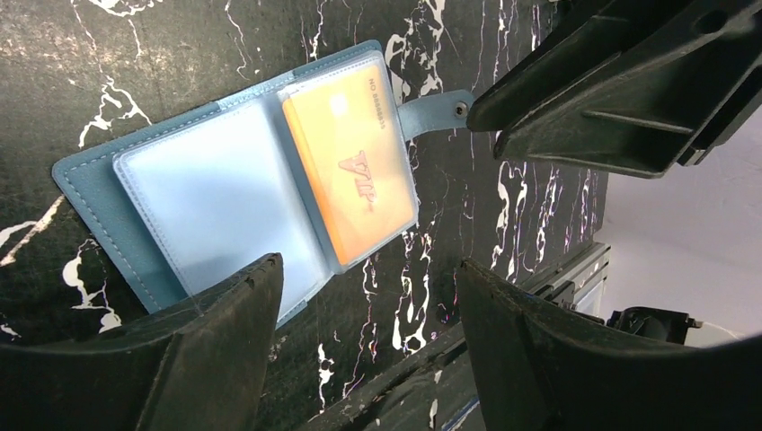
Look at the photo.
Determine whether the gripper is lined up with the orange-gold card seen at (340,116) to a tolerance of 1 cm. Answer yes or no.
No
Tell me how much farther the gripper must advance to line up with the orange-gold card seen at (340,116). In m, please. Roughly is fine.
The orange-gold card seen at (340,116) is 0.07 m ahead.
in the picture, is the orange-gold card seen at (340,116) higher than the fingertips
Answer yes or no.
Yes.
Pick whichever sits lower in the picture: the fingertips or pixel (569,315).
In the picture, pixel (569,315) appears lower than the fingertips.
